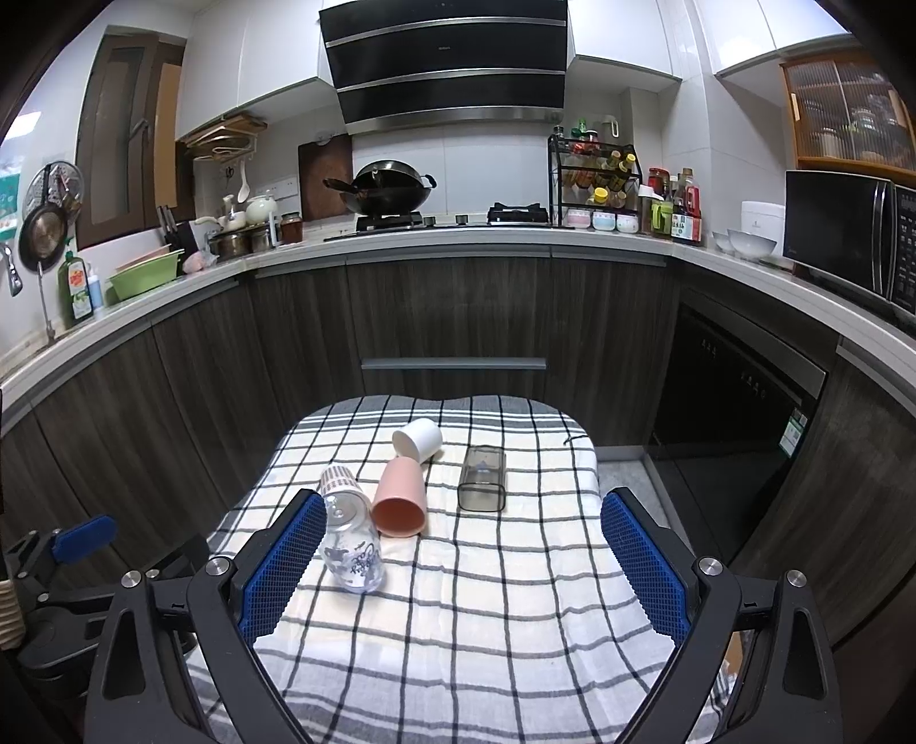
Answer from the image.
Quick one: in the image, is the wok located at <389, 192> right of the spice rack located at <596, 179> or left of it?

left

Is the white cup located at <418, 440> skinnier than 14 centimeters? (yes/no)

yes

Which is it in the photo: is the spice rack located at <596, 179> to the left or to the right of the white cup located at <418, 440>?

right

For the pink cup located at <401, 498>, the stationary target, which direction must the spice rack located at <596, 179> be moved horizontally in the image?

left

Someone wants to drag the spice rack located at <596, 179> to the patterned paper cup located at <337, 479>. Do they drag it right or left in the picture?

left

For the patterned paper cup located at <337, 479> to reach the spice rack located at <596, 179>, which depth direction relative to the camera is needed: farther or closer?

farther

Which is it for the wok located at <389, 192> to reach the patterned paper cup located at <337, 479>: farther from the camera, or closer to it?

closer

